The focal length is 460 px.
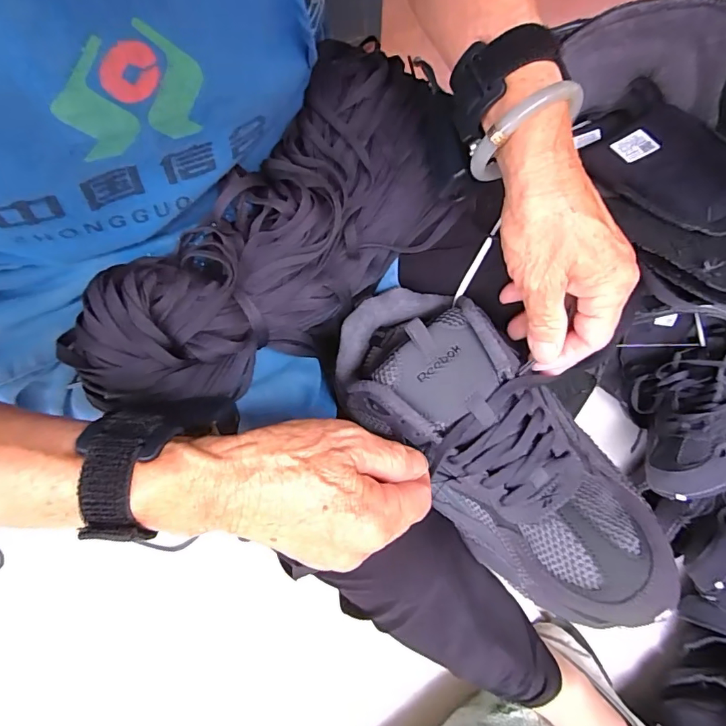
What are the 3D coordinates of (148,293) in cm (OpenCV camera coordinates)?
(-12.4, -4.1, 26.5)

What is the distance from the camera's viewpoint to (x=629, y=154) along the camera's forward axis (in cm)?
35.5

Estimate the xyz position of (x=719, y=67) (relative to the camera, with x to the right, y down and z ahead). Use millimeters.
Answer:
(253, -210, 308)

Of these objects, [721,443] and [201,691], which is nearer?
[721,443]

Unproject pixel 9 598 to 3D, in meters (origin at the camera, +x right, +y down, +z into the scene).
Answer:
(-0.462, 0.306, 0.629)

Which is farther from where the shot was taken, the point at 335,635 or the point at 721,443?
the point at 335,635

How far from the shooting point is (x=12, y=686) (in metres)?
0.608

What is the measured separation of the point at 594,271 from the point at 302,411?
0.648 feet

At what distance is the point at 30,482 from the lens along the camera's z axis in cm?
19.2

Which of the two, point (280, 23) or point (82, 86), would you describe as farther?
point (280, 23)

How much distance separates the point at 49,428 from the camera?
0.206 m

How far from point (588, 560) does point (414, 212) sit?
0.803 ft

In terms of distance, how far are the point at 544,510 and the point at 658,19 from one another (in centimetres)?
34.3

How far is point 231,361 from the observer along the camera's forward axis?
0.982 feet

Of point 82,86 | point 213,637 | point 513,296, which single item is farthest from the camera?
point 213,637

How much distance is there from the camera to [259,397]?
0.317 metres

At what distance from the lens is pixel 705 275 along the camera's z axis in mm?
264

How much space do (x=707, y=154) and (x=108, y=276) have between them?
410 millimetres

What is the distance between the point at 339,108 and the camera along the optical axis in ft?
1.061

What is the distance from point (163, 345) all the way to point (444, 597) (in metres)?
0.257

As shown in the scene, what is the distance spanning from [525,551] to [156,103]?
1.018ft

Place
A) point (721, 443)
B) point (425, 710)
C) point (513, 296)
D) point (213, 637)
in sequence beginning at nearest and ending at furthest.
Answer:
1. point (513, 296)
2. point (721, 443)
3. point (425, 710)
4. point (213, 637)

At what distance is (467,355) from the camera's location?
287 millimetres
